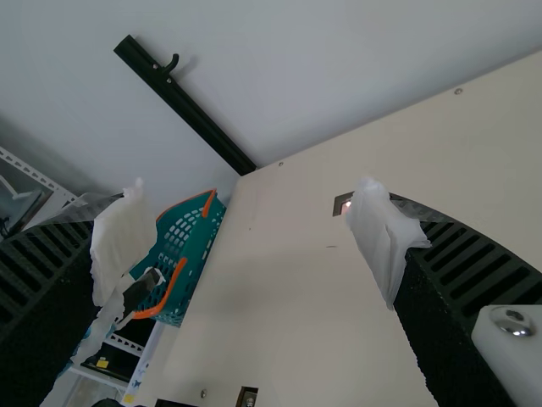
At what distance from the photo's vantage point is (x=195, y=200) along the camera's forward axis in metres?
1.038

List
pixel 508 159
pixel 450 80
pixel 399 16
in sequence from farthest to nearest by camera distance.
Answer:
pixel 450 80
pixel 399 16
pixel 508 159

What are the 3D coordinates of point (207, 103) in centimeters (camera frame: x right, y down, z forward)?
(-17.2, -26.4, 88.6)

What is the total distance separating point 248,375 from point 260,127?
0.606 m

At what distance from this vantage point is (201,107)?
0.899 meters

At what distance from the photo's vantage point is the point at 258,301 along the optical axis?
2.082 feet

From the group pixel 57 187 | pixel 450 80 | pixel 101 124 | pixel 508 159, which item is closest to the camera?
pixel 508 159

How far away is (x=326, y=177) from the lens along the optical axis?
28.80 inches

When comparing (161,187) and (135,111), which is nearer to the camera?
(135,111)

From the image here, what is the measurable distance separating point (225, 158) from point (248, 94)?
21.4cm

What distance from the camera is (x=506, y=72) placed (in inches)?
23.10

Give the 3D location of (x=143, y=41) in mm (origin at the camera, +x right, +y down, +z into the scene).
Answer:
(-307, -385, 789)

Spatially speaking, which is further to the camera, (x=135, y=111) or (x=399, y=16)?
(x=135, y=111)

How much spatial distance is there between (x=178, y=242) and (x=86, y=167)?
0.512 metres

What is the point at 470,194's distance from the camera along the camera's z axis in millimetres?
487

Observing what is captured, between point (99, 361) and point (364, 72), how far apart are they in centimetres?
149.6

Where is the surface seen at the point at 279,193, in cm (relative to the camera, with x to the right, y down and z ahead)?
(1.8, -2.3, 81.2)

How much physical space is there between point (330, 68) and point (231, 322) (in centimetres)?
57.4

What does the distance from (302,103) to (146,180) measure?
69.4 cm

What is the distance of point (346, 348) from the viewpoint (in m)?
0.468

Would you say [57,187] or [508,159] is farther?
[57,187]

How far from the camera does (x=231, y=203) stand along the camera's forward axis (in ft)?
3.081

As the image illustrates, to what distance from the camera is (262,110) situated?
0.858m
